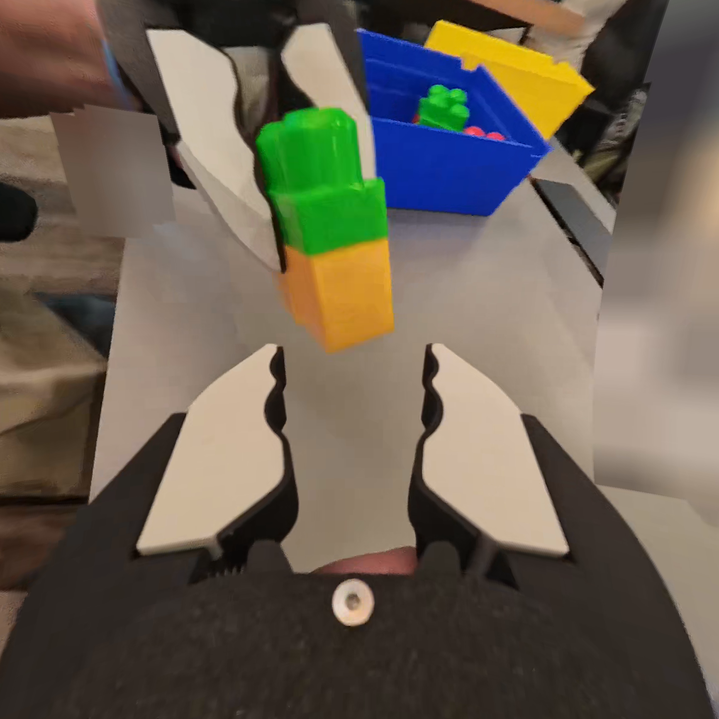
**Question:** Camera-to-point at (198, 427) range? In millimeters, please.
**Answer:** 84

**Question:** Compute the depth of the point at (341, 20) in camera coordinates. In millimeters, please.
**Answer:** 151

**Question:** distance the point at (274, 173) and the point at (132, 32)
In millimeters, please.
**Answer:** 67

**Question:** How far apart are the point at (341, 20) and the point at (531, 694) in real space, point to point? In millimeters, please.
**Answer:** 220

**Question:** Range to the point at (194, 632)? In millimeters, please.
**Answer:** 44

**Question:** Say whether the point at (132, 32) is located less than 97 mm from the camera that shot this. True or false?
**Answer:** False

